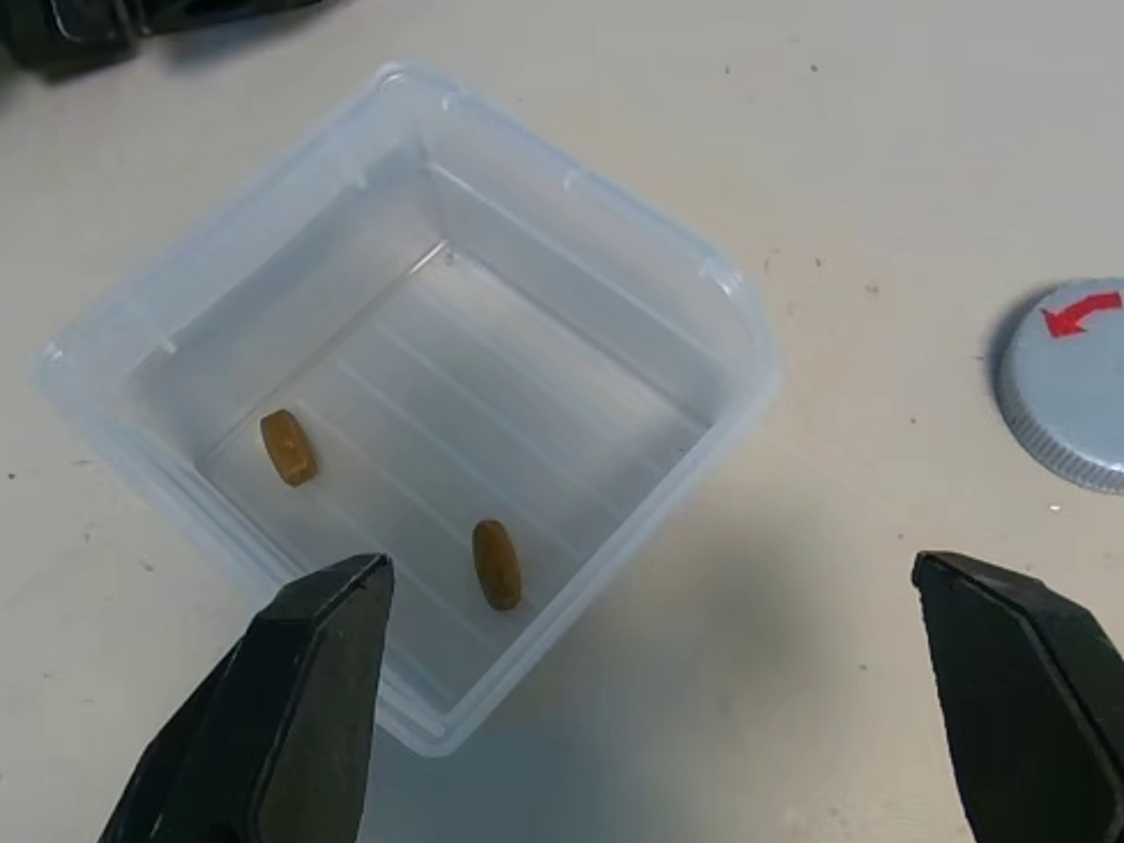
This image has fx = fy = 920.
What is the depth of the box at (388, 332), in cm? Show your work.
Actual size ≈ 11.3 cm
Endpoints: (245, 191), (622, 562)
Size in pixels = sqrt((622 - 245)^2 + (562 - 191)^2) = 529 px
Depth = focal length * actual size / size in pixels = 920 * 11.3 / 529 = 19.7 cm
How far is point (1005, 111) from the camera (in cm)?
24.9
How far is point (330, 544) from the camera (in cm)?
20.9
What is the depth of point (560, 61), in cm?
27.1
